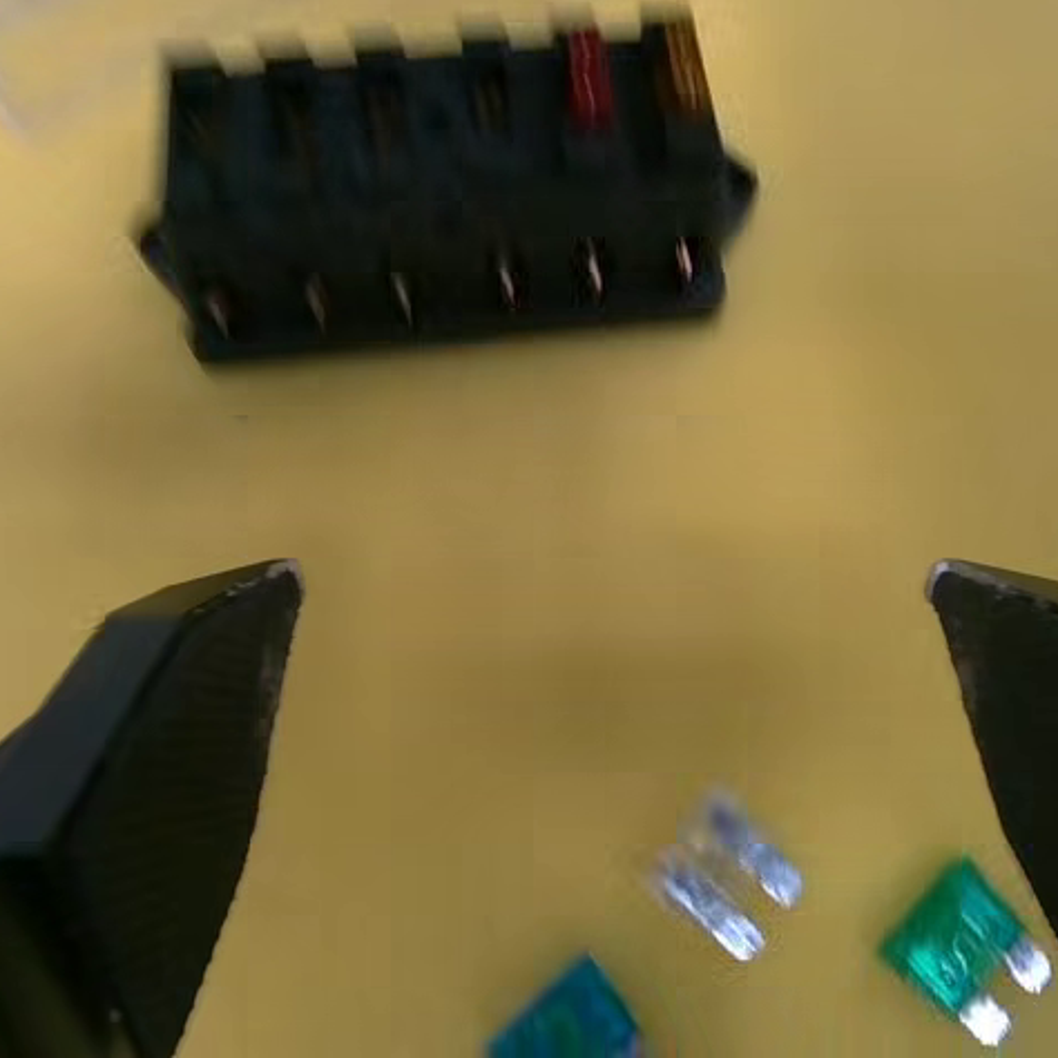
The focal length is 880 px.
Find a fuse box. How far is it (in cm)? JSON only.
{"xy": [447, 199], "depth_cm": 13.0}
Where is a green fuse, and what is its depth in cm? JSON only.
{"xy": [963, 949], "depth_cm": 11.2}
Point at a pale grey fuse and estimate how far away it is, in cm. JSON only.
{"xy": [706, 905], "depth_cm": 11.6}
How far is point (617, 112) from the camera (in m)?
0.135
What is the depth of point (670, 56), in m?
0.134
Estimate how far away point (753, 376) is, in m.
0.149
